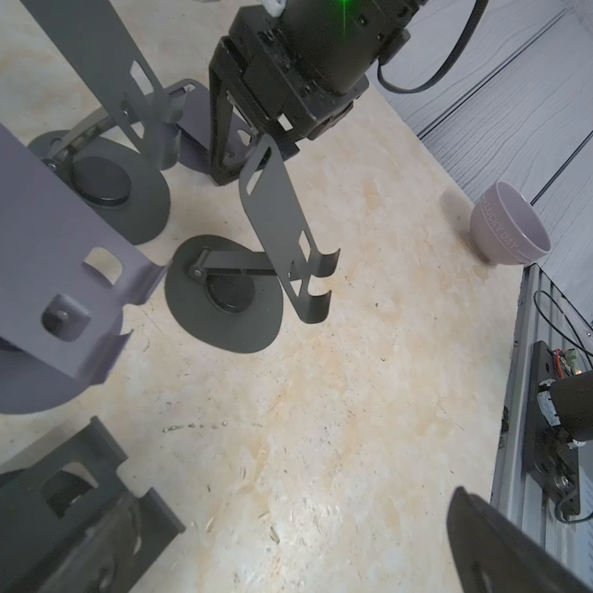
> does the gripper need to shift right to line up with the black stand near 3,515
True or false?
false
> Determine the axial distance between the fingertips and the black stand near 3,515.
1.1 cm
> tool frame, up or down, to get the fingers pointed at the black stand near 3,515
down
